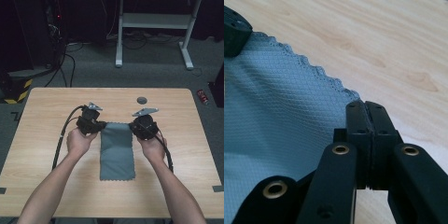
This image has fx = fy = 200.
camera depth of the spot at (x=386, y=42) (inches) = 10.4
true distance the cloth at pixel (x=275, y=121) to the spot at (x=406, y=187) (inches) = 4.1
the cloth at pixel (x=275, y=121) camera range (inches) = 5.6
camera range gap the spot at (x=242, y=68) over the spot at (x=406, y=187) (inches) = 2.4
